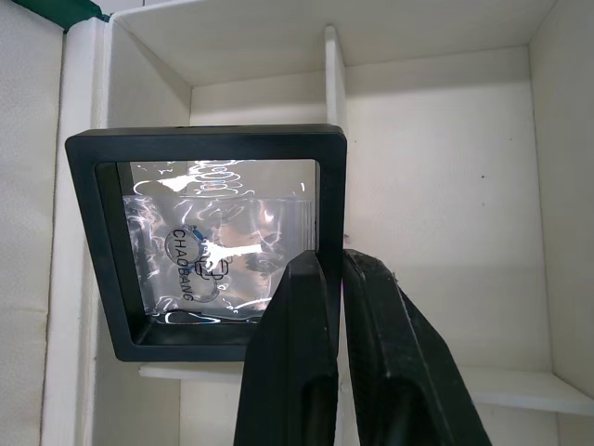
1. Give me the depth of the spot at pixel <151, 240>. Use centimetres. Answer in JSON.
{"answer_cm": 10.7}
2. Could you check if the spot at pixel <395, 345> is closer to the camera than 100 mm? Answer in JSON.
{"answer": true}
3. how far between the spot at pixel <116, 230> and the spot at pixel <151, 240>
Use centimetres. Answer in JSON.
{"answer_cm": 1.0}
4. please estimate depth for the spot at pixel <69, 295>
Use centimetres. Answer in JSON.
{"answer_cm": 13.1}
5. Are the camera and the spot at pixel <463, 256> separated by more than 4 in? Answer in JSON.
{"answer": true}
